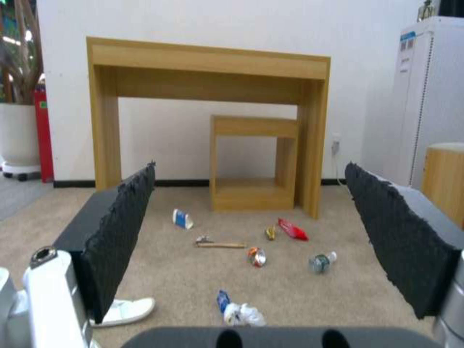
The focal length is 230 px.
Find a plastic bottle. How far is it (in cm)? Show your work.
Pixel: (181, 218)
Endpoints: (172, 214), (193, 224)
Apparent span = √((193 − 172)² + (224 − 214)²) = 23 px
True span ≈ 13.2 cm
Distance = focal length × true span ÷ apparent span = 230 × 13.2 ÷ 23 = 132.0 cm
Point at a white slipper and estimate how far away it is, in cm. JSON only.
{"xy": [124, 312], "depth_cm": 76.2}
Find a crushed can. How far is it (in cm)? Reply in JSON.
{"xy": [256, 256], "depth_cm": 104.5}
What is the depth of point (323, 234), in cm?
133.8
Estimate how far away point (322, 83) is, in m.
1.410
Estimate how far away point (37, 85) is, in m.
1.984
